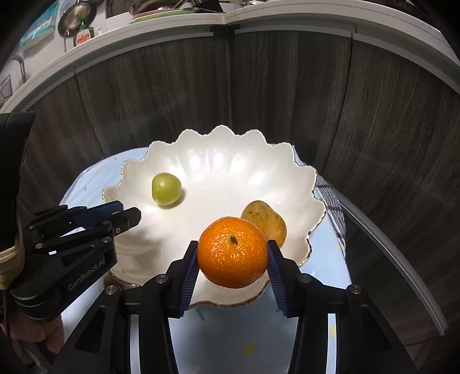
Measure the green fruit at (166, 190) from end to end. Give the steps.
Real size ≈ 4.8 cm
Opposite edges: (166, 172), (166, 206)
Apparent size = 206 − 172 = 34 px
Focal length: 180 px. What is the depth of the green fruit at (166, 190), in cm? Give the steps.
Distance = focal length × real size ÷ apparent size = 180 × 4.8 ÷ 34 = 25.4 cm
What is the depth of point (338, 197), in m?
0.341
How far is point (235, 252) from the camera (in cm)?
9.3
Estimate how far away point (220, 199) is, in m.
0.270
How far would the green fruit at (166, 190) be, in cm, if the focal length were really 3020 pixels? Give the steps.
Distance = focal length × real size ÷ apparent size = 3020 × 4.8 ÷ 34 = 426.4 cm
